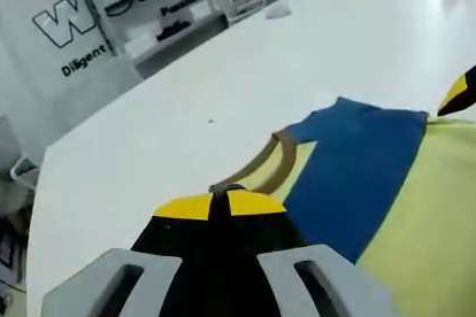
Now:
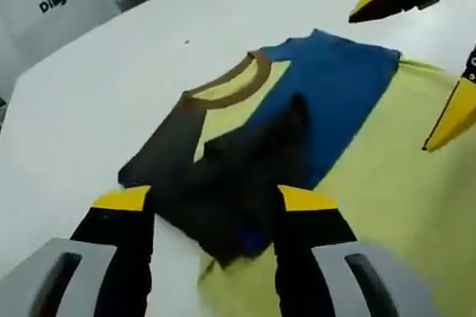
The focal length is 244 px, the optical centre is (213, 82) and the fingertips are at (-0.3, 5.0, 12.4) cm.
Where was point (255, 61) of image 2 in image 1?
[280, 144]
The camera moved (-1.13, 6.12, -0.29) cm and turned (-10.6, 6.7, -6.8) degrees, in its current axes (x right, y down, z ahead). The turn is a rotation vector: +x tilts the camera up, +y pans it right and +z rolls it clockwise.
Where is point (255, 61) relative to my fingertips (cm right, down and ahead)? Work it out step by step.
Same point in image 1: (280, 144)
Lens distortion: too large to triangulate
Depth: about 34.6 cm
Right of the camera = (x - centre x) * depth / focal length = (255 - 213) * 34.6 / 244 = 6.0 cm
Down from the camera = (y - centre y) * depth / focal length = (61 - 82) * 34.6 / 244 = -3.0 cm
Offset = (right, down, depth) - fingertips = (6.0, -3.0, 34.6) - (-0.3, 5.0, 12.4) = (6.3, -8.0, 22.2) cm
Would closing now pinch that exact spot? no
